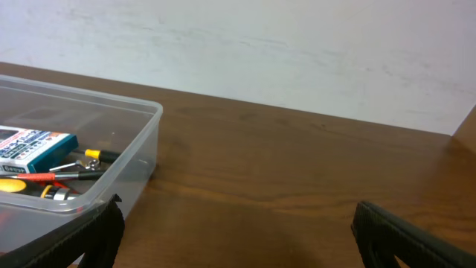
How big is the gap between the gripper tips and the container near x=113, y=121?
It's 303 mm.
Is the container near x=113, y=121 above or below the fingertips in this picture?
In the picture, the container near x=113, y=121 is above the fingertips.
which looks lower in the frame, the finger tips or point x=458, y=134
The finger tips are lower in the frame.
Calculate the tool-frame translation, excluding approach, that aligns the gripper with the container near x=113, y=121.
You'd move 174 mm to the left and 55 mm down.
